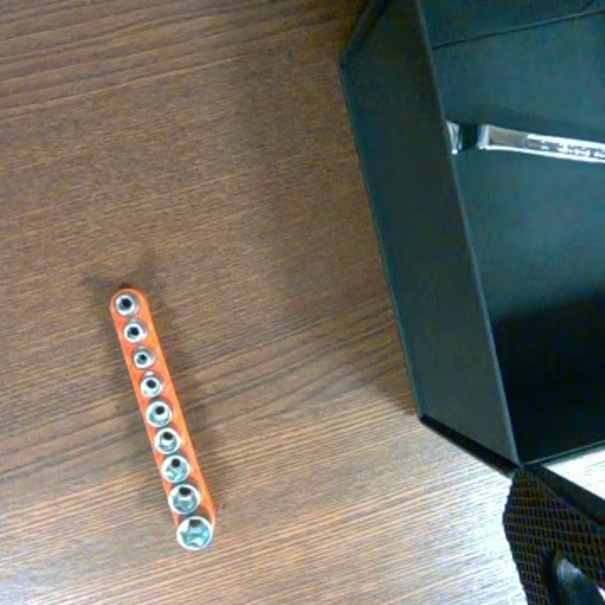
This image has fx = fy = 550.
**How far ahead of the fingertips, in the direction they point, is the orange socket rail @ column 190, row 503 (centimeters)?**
~10.7 cm

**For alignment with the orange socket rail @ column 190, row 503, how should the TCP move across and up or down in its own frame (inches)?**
Left by 1.1 in, then down by 4.5 in

